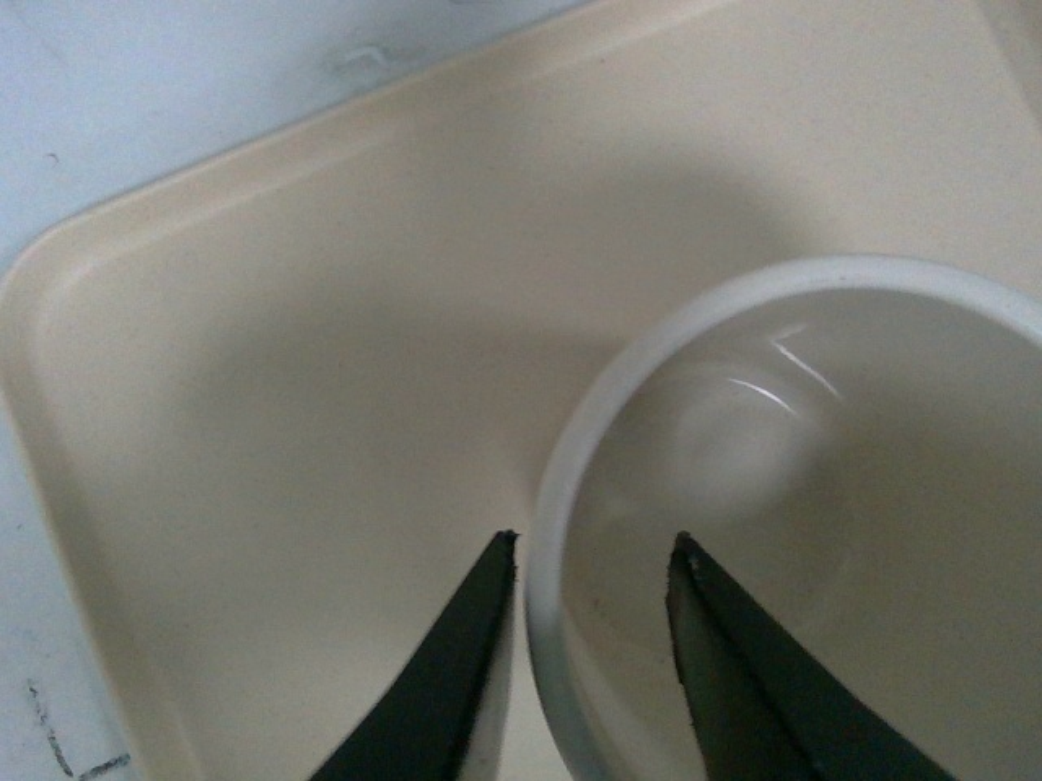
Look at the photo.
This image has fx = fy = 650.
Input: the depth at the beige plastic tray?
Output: 17.2cm
